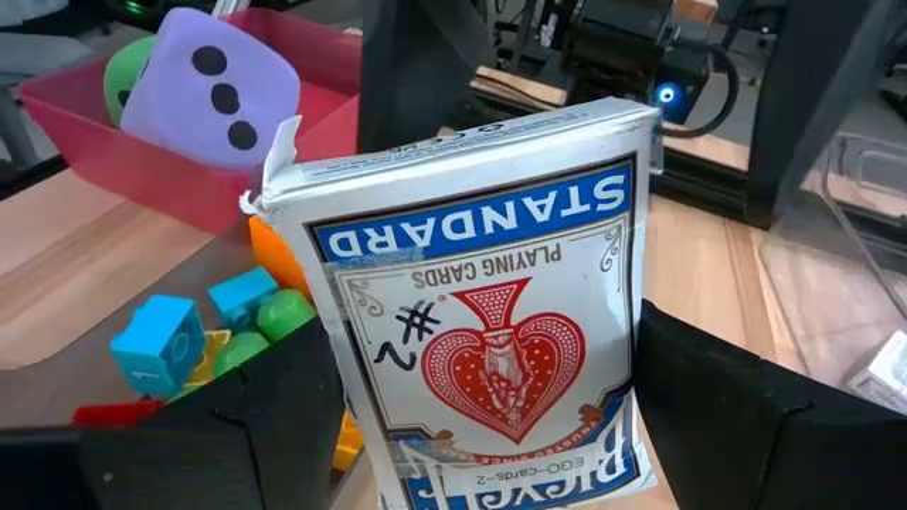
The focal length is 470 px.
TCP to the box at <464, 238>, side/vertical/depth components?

Reaching the box at <464, 238> means the fingers travel 0.8 centimeters left, 3.0 centimeters up and 2.1 centimeters back.

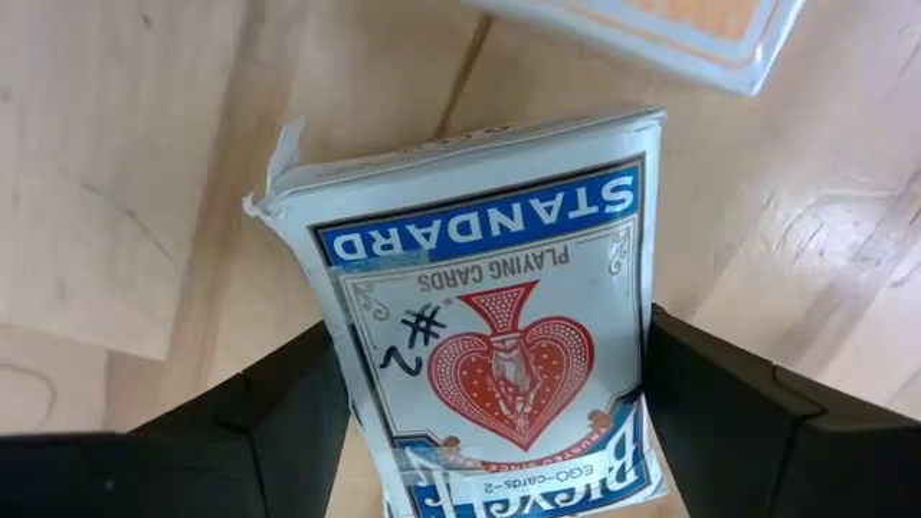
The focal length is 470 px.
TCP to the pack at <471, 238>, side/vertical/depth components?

Reaching the pack at <471, 238> means the fingers travel 0.8 centimeters left, 3.1 centimeters up and 2.0 centimeters back.

